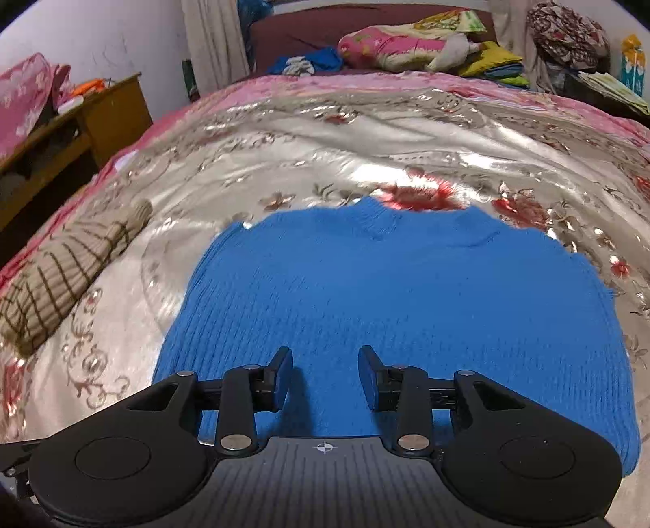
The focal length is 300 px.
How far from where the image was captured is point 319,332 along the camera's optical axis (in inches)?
7.50

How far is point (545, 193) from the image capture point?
0.31 meters

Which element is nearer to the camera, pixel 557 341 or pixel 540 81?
pixel 557 341

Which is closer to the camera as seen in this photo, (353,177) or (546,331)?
(546,331)

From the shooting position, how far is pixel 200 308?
0.22 m

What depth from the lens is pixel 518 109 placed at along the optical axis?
21.21 inches

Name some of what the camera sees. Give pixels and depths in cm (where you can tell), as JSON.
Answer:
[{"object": "bedspread", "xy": [325, 142], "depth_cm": 43.7}, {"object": "wooden table", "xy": [102, 114], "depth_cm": 85.5}, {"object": "folded tan checked garment", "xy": [61, 280]}, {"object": "blue knit garment", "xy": [386, 293], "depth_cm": 20.4}]

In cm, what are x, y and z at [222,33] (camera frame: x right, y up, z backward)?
(-69.4, 165.2, -143.4)

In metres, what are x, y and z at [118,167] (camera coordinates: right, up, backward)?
(-0.533, 0.290, -0.606)

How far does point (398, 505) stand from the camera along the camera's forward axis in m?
0.04

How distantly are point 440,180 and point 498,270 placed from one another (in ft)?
0.54

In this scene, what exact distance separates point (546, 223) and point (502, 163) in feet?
0.42

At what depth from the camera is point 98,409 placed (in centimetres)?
17.8

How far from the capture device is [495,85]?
74.8 centimetres

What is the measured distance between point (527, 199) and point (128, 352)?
0.46m

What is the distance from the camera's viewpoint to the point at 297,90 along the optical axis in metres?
0.74

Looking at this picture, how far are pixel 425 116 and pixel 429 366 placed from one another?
0.49 metres

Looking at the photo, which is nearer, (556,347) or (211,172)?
(556,347)
